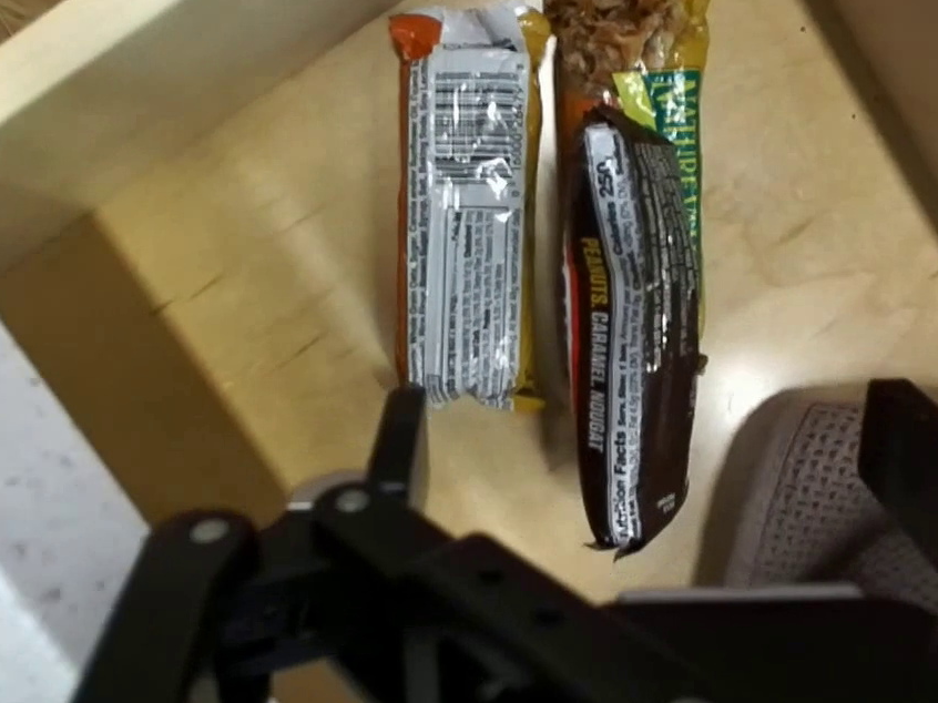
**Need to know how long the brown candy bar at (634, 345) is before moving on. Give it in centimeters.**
around 11.8 cm

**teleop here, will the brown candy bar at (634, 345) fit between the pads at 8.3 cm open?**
yes

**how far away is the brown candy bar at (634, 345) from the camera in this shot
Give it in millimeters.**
About 211 mm.

